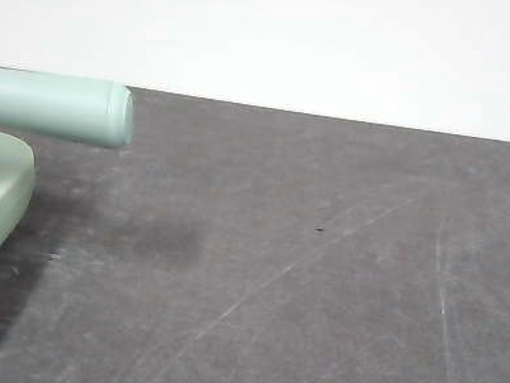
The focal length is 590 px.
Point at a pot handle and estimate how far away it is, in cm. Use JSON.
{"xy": [80, 109], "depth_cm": 28.0}
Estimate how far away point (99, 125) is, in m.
0.28
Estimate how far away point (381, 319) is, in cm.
36.8
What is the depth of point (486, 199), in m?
0.56
